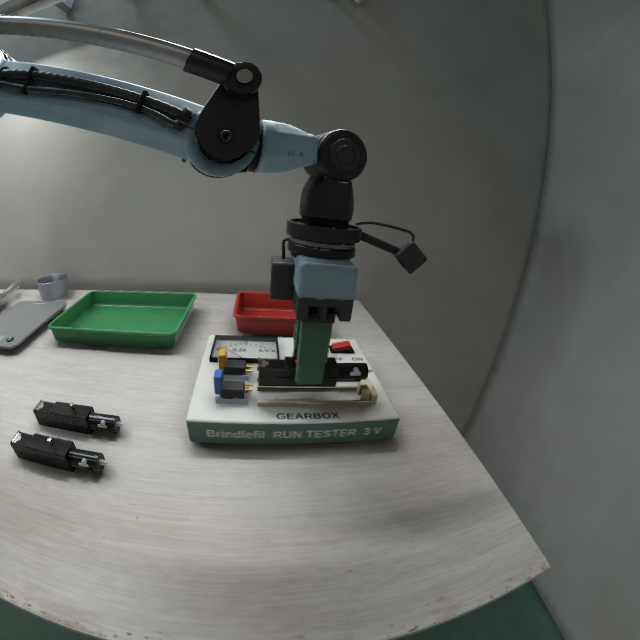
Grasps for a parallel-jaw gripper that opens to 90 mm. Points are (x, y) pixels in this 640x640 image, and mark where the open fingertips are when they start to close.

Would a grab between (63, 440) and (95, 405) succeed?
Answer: Yes

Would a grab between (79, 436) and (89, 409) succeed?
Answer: Yes

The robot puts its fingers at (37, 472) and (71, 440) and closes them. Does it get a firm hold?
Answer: Yes

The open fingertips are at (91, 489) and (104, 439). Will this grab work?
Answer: No

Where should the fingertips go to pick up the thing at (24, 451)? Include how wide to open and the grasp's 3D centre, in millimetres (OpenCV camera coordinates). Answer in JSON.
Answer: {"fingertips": [[42, 480], [63, 433]], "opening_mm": 72, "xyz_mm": [-286, 145, 225]}

